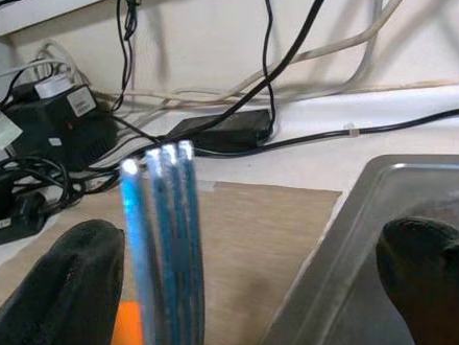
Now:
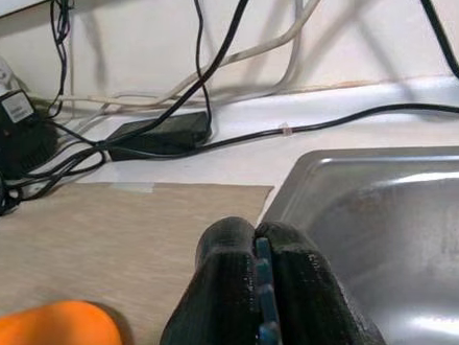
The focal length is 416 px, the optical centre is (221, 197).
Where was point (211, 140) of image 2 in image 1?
[272, 139]
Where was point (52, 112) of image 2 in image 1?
[113, 106]
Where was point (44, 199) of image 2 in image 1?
[106, 193]
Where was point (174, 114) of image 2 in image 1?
[237, 111]
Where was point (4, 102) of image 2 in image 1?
[69, 97]
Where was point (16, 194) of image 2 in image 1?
[79, 187]
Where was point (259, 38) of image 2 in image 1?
[330, 35]
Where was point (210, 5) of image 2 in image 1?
[279, 0]
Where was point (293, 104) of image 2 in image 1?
[362, 103]
